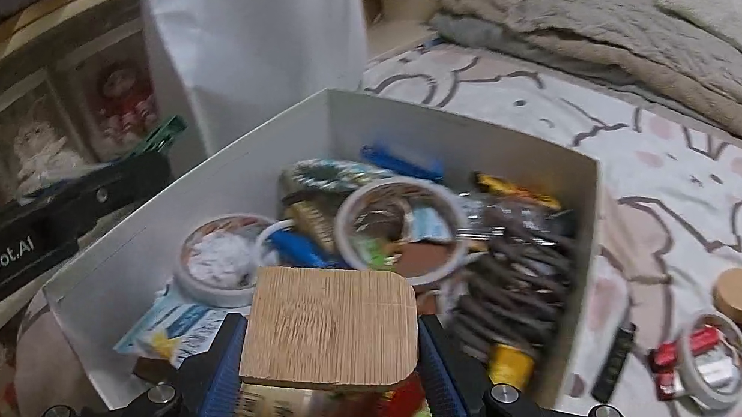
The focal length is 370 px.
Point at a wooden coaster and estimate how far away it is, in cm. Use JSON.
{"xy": [320, 329], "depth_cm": 11.1}
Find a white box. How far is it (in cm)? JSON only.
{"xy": [104, 291], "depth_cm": 21.8}
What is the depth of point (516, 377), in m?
0.152
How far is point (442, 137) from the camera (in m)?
0.310
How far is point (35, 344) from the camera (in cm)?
29.5
